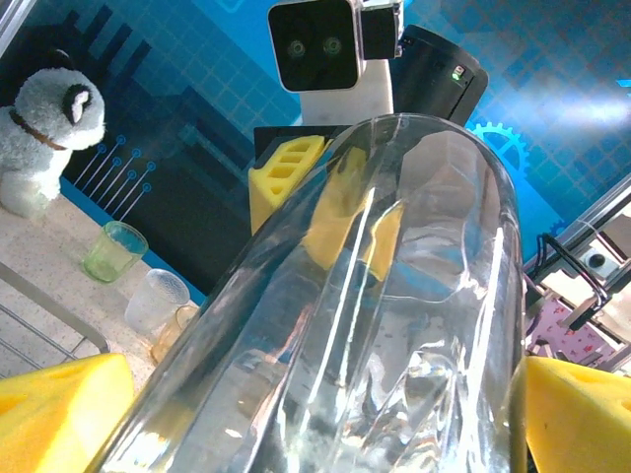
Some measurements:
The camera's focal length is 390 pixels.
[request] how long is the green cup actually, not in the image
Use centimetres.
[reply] 9.7
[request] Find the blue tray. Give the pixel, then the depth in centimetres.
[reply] not in this picture
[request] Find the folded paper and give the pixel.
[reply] no folded paper in view
